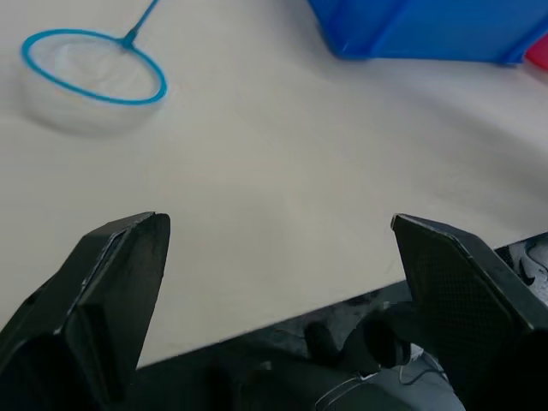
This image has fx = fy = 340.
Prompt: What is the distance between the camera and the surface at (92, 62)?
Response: 19.9 cm.

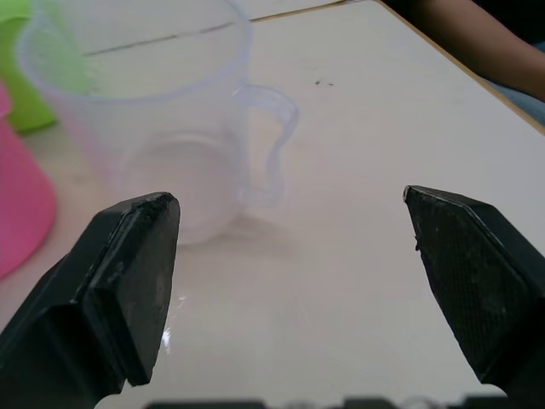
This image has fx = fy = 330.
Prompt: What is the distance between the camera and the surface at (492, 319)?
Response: 6.4 cm.

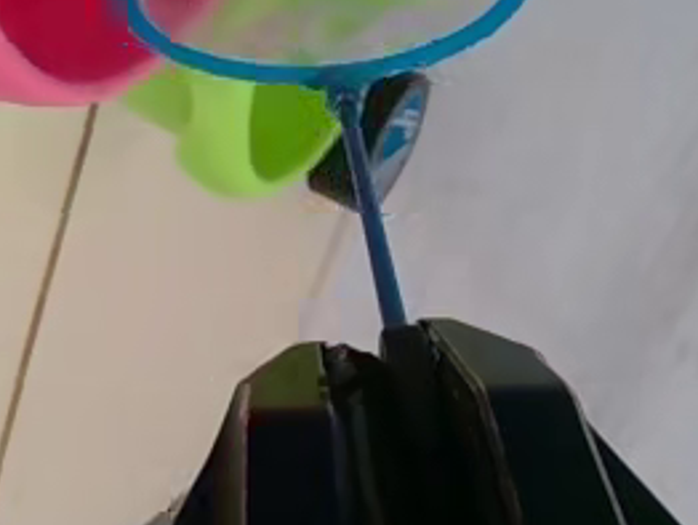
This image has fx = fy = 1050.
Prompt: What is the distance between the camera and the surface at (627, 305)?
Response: 71.6 cm.

